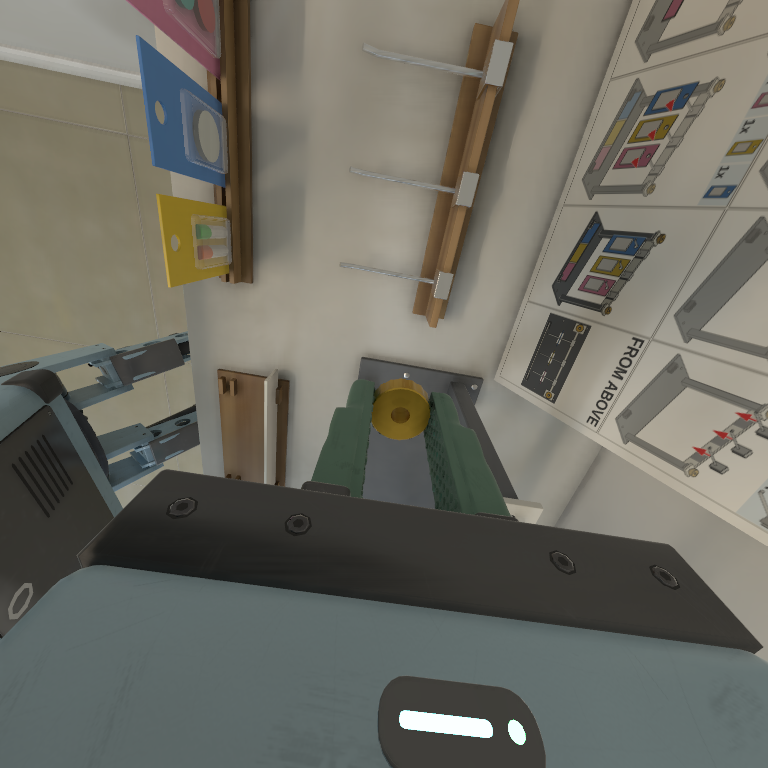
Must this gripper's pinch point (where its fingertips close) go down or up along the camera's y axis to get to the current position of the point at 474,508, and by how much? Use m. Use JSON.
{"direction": "down", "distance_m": 0.024}

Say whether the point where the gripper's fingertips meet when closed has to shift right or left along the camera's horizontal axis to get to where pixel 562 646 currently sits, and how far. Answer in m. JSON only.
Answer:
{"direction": "right", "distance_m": 0.018}

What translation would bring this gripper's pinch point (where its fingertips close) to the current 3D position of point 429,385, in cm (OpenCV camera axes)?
(5.5, -0.8, 27.0)

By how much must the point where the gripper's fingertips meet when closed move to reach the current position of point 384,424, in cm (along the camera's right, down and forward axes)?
(-0.7, 0.9, -1.0)

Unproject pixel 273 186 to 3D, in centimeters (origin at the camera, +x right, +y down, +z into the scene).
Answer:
(-12.0, -21.5, 33.3)

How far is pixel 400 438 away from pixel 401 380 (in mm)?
28

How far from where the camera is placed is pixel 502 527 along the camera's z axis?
6.3 centimetres

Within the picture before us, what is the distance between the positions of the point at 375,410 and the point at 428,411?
0.02 meters

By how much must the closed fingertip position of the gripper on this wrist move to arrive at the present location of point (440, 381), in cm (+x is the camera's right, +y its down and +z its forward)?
(7.0, -1.3, 26.7)

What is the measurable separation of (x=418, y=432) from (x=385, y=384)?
27 millimetres

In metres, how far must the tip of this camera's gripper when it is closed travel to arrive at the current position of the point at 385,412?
0.01

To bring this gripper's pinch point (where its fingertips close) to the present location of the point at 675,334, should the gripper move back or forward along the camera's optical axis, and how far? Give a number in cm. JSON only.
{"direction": "forward", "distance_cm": 10.0}

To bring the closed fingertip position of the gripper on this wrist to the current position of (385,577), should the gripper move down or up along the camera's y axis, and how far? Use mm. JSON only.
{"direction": "down", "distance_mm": 22}

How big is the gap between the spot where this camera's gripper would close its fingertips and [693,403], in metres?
0.26

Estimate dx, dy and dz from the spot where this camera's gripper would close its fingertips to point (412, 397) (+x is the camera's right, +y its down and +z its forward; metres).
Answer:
(0.005, -0.004, -0.017)

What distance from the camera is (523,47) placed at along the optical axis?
28.0 cm

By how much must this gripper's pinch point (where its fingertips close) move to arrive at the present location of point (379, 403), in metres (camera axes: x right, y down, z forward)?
(-0.010, -0.001, -0.015)

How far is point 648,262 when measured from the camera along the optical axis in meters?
0.27

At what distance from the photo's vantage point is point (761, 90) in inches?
8.11

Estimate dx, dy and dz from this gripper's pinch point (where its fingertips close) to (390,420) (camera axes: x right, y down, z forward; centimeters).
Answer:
(-0.5, 0.7, -1.1)
